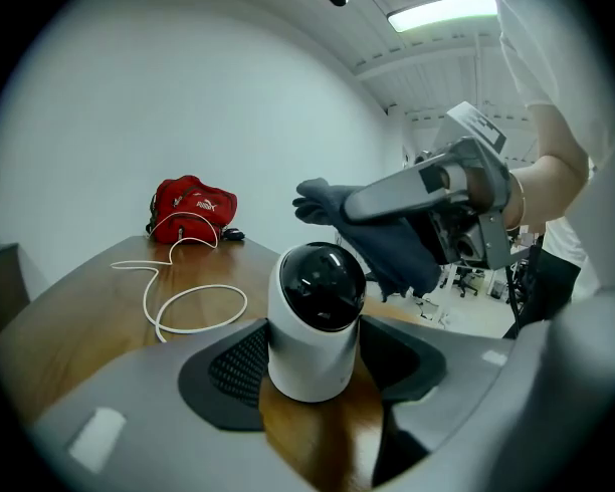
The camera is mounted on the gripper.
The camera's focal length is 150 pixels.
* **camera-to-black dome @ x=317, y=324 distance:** 7.1 cm
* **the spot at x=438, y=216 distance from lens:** 11.0 cm
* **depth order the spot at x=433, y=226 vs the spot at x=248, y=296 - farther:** The spot at x=248, y=296
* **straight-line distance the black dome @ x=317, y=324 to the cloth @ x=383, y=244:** 7.0 cm
